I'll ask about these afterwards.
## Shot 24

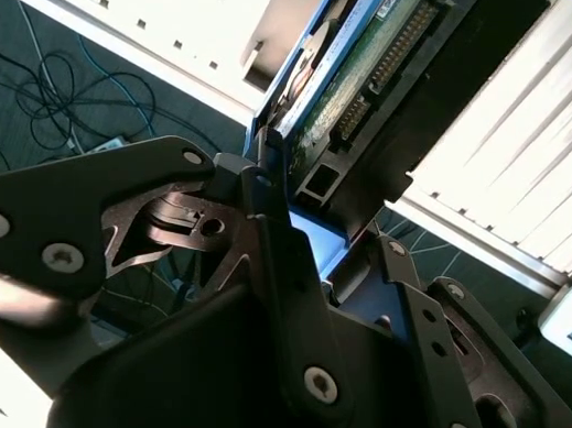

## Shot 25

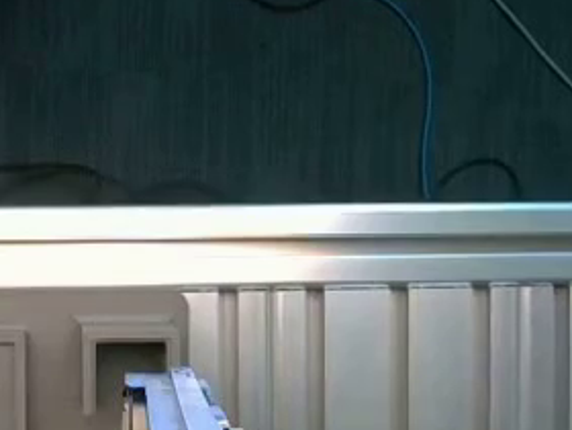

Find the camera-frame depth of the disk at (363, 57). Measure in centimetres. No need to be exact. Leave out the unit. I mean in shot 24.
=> 13
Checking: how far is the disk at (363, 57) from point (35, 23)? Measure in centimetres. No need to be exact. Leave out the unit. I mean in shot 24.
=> 140
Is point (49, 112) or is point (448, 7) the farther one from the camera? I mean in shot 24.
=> point (49, 112)
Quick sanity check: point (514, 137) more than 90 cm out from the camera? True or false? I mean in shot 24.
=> false
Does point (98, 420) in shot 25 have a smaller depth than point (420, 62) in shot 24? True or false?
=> false
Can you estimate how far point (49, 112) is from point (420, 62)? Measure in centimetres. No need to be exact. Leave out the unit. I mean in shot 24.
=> 147
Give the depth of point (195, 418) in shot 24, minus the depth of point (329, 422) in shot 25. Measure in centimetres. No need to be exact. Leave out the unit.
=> -31
